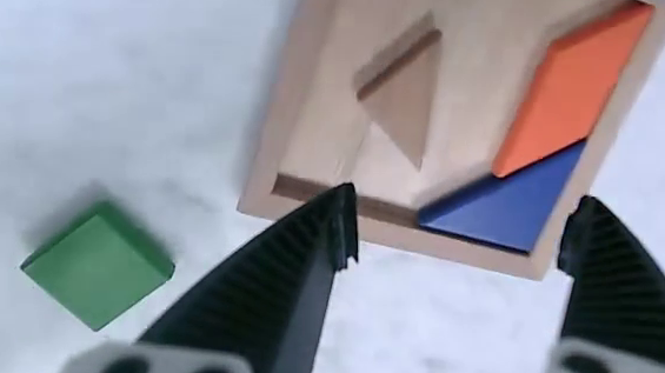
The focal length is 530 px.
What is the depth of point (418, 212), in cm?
19.8
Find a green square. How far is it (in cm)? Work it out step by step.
Location: (97, 262)
Edge pixels: (57, 302), (144, 230)
Size in the image = sqrt((144 - 57)^2 + (302 - 230)^2) = 113 px
Actual size ≈ 3.6 cm
Distance from the camera = focal length * actual size / size in the image = 530 * 3.6 / 113 = 16.9 cm
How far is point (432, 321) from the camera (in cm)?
22.0
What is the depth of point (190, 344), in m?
0.080
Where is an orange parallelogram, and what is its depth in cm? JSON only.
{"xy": [573, 92], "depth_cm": 18.6}
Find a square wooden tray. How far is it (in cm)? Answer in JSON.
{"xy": [314, 62], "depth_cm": 17.0}
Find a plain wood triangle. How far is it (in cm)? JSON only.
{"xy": [403, 86], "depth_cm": 17.9}
